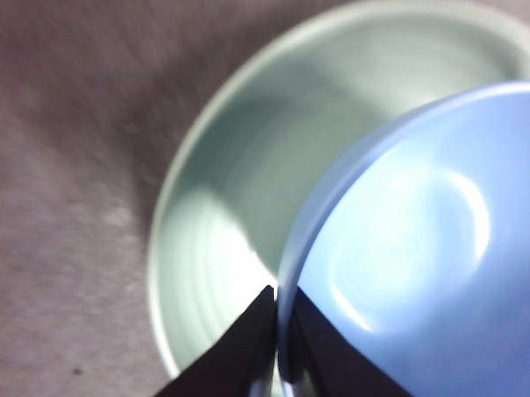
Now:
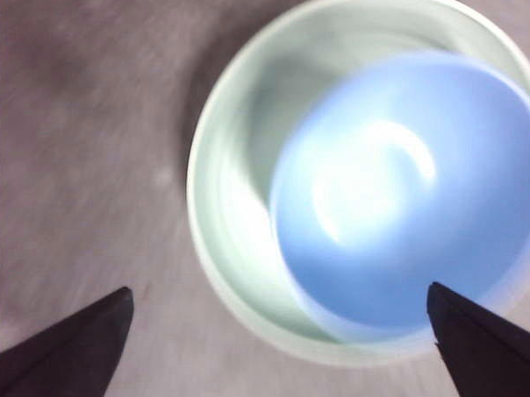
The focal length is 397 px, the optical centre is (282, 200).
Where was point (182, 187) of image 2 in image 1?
[143, 233]
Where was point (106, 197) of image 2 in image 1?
[28, 240]
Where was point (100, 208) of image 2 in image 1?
[17, 254]
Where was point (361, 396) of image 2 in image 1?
out of view
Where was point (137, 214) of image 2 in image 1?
[72, 266]
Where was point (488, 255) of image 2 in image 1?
out of view
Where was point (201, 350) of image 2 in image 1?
out of view
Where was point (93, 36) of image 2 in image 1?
[34, 8]
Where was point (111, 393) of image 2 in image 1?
out of view
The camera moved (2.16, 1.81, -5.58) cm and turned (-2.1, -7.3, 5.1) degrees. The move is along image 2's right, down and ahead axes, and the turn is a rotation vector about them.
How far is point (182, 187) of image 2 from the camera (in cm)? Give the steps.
Same point in image 1: (143, 233)
Lens distortion: small
With the camera's turn undone = (143, 233) rotated by (2.1, 7.3, -5.1) degrees = (201, 227)
Disparity in y = 227 - 187 = 40 px
Pixels from centre = 227 - 200 = 27 px
Depth = (focal length × move down - pixels from centre × move ahead) / disparity = (397 × 1.81 - 27 × (-5.58)) / 40 = (718.57 - (-150.66)) / 40 = 869.23 / 40 = 21.7 cm
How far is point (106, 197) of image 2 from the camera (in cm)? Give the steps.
Same point in image 1: (28, 240)
Lens distortion: small
With the camera's turn undone = (28, 240) rotated by (2.1, 7.3, -5.1) degrees = (98, 242)
Disparity in y = 242 - 197 = 45 px
Pixels from centre = 242 - 200 = 42 px
Depth = (focal length × move down - pixels from centre × move ahead) / disparity = (397 × 1.81 - 42 × (-5.58)) / 45 = (718.57 - (-234.36)) / 45 = 952.93 / 45 = 21.2 cm
